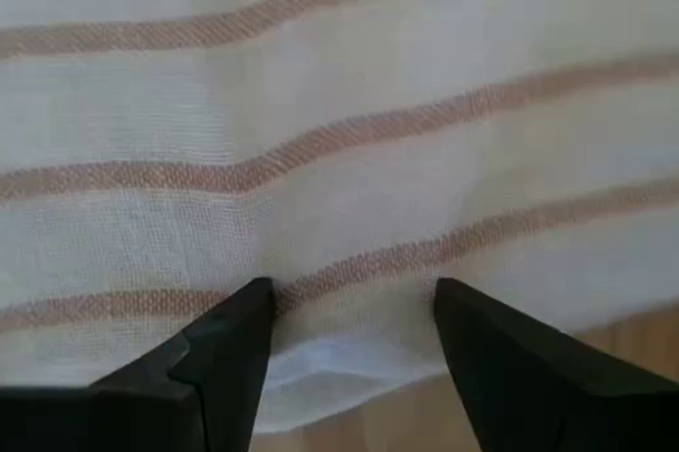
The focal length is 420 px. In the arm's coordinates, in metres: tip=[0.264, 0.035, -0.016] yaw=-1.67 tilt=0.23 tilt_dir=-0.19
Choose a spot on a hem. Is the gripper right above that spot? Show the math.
Hem: at (330, 370)
Spot straight below the gripper: (356, 305)
Error right in the image ≈ -0.006 m
Error up in the image ≈ -0.017 m
Image right, in the arm's axes = (cos(yaw), sin(yaw)) = (cos(-1.67), sin(-1.67)) = (-0.099, -0.995)
Image up, in the arm's axes = (-sin(yaw), cos(yaw)) = (0.995, -0.099)
Move = error right * image right + error up * image up = -0.006 * (-0.099, -0.995) + (-0.017) * (0.995, -0.099) = (-0.016, 0.008) m
Target = tip + move = (0.264, 0.035) + (-0.016, 0.008) = (0.248, 0.043) m
Length of the move = sqrt((-0.016)^2 + 0.008^2) = 0.018 m
Lined up (within 0.02 m)? 0.018 < 0.02, so yes
